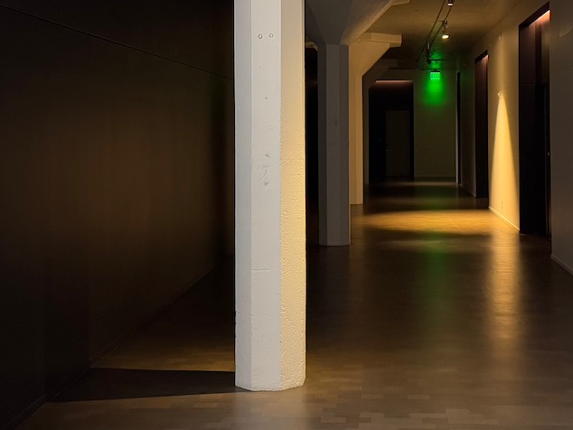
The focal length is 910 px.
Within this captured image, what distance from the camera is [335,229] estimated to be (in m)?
13.4

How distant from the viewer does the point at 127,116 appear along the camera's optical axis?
7.24 meters

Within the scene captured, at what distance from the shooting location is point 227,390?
5.97 m

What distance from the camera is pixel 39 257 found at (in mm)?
5523

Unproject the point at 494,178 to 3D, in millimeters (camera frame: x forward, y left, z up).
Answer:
(18093, -4177, 733)

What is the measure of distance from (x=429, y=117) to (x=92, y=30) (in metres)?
24.8

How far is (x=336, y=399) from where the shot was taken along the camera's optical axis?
5.73 meters

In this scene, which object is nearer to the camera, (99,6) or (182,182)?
(99,6)

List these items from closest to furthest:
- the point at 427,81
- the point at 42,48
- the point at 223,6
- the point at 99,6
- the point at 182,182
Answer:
the point at 42,48 < the point at 99,6 < the point at 182,182 < the point at 223,6 < the point at 427,81

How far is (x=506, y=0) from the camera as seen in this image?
547 inches

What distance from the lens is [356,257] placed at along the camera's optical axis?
12.1m

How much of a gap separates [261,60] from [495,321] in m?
3.58

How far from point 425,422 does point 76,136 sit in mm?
2844

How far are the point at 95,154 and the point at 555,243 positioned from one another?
275 inches

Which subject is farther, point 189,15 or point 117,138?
point 189,15

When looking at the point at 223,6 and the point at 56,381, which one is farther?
the point at 223,6

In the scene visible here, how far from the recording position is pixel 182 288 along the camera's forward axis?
9.31m

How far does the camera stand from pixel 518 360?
6.61 metres

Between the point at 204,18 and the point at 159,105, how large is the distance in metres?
2.20

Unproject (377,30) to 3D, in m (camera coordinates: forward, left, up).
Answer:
(17.86, -1.81, 3.68)

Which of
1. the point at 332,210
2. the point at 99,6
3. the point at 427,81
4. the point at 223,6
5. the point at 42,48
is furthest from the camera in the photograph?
the point at 427,81

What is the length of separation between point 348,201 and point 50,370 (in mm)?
7925

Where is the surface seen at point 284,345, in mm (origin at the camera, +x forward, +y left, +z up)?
(5923, 7, -817)
